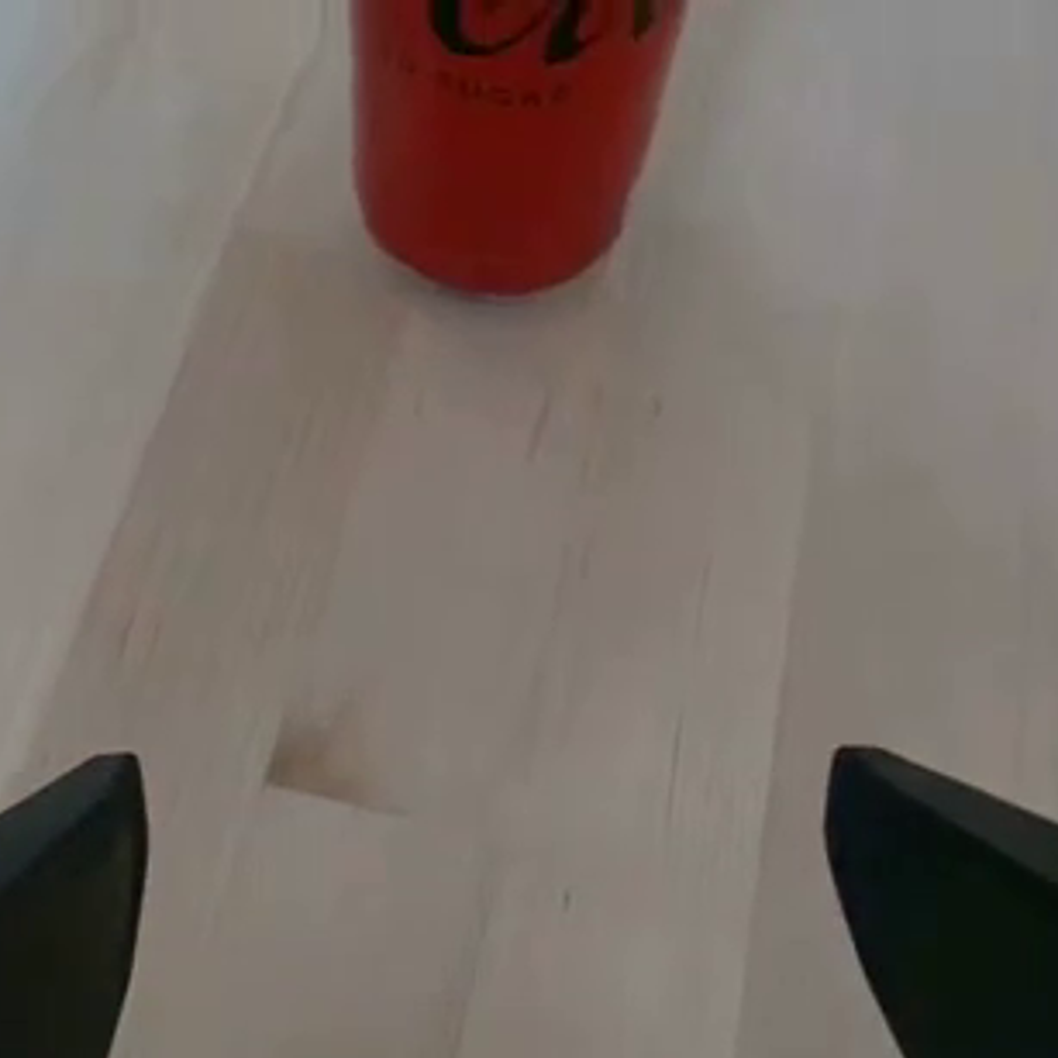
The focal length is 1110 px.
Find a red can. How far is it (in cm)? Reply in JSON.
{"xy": [504, 84], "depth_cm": 19.9}
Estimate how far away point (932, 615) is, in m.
0.220
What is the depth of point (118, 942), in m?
0.092
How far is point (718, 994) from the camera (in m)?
0.192
